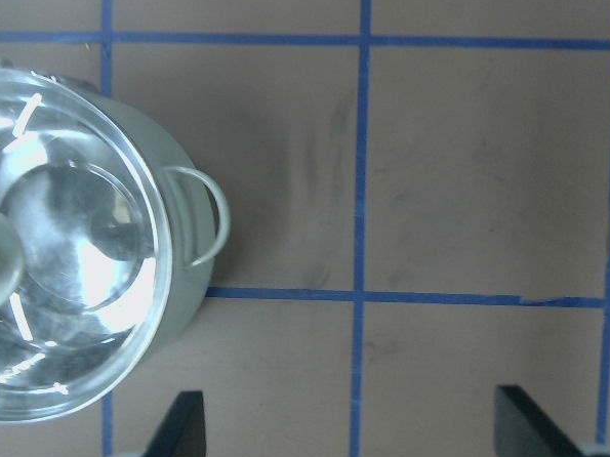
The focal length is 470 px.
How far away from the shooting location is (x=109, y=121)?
1.060 ft

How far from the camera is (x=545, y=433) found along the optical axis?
0.115 metres

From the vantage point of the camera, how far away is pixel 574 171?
0.439 metres

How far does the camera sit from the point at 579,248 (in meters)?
0.445

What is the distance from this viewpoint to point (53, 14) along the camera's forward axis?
1.460ft

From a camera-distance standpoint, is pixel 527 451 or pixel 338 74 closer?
pixel 527 451

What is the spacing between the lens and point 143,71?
447 mm

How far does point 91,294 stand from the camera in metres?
0.412

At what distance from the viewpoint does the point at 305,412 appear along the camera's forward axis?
18.45 inches

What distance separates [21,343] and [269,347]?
0.211 m

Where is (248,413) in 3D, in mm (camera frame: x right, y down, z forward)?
(-55, 182, 471)

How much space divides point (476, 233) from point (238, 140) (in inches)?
9.53

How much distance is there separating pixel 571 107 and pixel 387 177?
18.4 centimetres

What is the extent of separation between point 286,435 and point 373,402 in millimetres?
92

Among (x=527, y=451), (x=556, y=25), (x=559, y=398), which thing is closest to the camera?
(x=527, y=451)

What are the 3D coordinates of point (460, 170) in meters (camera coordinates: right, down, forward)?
(0.147, -0.055, 0.443)

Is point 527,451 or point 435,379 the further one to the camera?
point 435,379

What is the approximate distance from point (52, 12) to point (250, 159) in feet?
0.760

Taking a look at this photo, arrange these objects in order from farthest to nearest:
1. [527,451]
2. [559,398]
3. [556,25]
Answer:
[559,398] > [556,25] > [527,451]

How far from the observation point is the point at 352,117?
0.443m

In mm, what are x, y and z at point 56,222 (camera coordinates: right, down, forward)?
(-213, -5, 411)

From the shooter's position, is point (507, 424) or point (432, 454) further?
point (432, 454)

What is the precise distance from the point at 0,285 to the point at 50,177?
0.125m
